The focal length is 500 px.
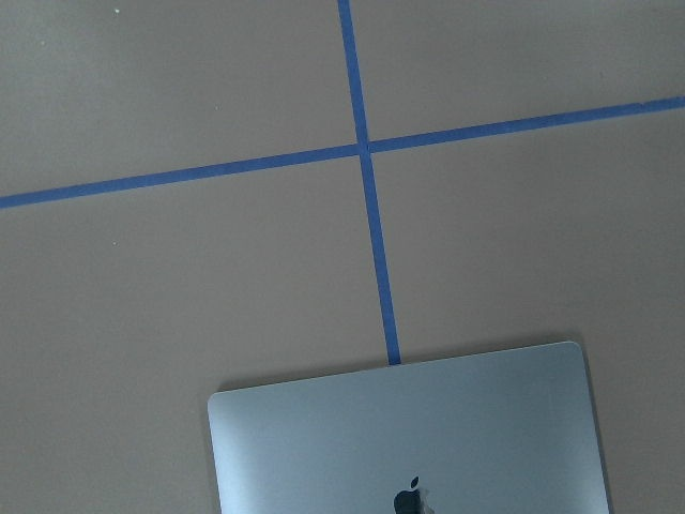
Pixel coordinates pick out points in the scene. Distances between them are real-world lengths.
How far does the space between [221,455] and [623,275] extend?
0.36m

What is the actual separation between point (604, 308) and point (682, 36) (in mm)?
240

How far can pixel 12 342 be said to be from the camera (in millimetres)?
426

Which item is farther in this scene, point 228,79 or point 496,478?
point 228,79

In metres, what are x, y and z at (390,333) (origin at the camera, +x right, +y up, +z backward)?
(0.040, -0.062, -0.415)

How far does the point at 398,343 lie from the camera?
415 millimetres

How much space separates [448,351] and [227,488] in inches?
8.40

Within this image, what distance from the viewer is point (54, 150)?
0.43 meters

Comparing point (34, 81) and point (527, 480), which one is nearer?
point (527, 480)

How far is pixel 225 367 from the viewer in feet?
1.37

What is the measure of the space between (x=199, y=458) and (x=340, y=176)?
26.5 cm

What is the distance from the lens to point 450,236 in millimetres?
417

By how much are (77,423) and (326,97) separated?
34.9 centimetres

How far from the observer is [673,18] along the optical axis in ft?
1.37

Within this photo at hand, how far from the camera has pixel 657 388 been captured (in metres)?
0.40

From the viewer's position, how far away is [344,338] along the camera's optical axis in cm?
41.6

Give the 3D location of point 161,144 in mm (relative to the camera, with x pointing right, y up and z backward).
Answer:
(-157, 99, -429)

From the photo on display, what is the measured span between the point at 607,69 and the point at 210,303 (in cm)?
38.9

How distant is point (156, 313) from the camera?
1.387 feet

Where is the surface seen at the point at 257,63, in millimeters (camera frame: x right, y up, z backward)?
(-73, 168, -428)
